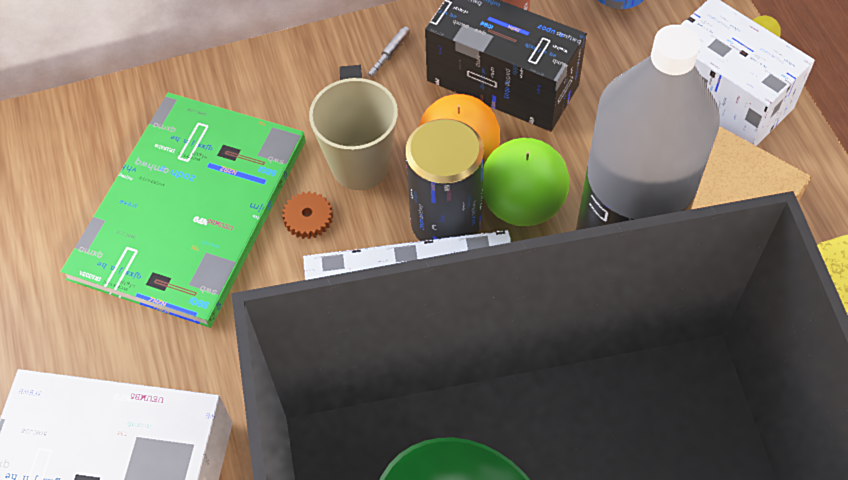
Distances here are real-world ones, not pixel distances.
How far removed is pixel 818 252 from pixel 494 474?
0.29 m

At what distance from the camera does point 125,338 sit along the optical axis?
3.207 ft

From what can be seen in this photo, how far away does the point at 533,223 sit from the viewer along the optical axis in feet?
3.26

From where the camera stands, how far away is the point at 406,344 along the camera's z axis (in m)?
0.85

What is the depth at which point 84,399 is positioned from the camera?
2.895ft

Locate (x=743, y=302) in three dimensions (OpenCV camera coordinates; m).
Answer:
(0.260, 0.051, 0.896)

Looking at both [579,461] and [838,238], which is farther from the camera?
[838,238]

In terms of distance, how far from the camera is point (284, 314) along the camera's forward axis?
77.3 centimetres

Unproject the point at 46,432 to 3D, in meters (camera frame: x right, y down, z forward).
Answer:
(-0.298, 0.152, 0.869)

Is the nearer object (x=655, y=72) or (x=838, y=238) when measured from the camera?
(x=655, y=72)

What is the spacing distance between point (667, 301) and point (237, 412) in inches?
14.65

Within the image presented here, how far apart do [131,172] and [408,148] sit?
292 mm

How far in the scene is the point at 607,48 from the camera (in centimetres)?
113.1

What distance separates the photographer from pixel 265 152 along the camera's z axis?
1.06m

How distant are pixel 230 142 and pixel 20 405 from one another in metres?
0.32

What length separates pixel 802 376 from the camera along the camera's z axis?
0.80 m

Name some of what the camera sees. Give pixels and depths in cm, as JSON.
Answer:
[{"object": "cup", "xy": [355, 125], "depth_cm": 105.5}]

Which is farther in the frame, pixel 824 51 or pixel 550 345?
pixel 824 51
